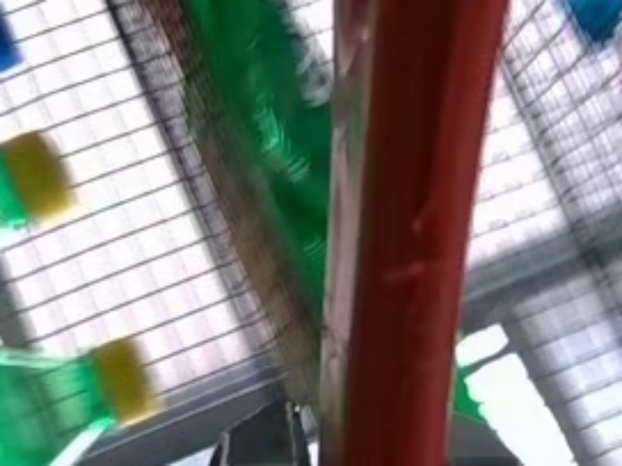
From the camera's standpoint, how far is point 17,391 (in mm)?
269

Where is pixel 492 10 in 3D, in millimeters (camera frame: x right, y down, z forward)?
(10, -13, 56)

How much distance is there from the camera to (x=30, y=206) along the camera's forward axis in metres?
0.283

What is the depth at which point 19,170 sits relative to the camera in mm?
280

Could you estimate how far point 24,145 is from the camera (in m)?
0.284

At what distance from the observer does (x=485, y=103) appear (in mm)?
57

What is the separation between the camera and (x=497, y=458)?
0.258 ft

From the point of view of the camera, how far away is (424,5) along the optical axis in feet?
0.180

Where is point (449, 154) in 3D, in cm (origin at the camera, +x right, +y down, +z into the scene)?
(0.8, -0.5, 5.6)

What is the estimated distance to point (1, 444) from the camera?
258mm

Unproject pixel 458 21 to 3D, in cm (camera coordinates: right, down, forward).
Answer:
(0.8, -1.2, 5.5)

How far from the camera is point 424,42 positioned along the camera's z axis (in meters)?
0.055
